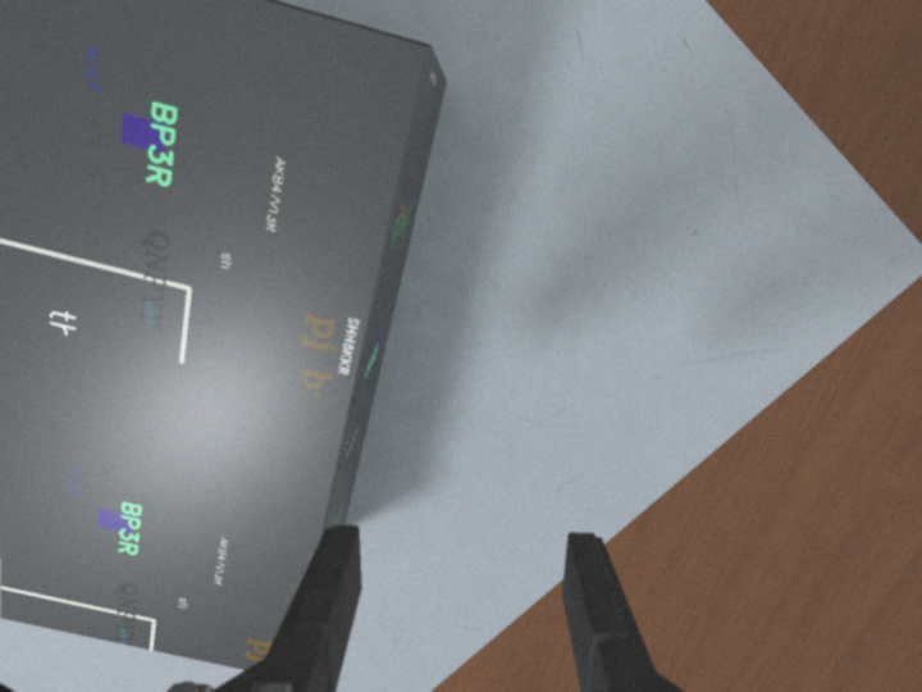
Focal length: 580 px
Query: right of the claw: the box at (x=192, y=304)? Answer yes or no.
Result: no
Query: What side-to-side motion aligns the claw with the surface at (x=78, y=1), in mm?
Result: left 84
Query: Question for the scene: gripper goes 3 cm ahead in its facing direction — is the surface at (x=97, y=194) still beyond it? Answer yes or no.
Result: no
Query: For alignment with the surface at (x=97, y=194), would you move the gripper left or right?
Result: left
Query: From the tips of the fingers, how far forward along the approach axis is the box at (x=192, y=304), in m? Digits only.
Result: 0.017
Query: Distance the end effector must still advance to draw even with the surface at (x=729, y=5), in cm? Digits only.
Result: 9.6
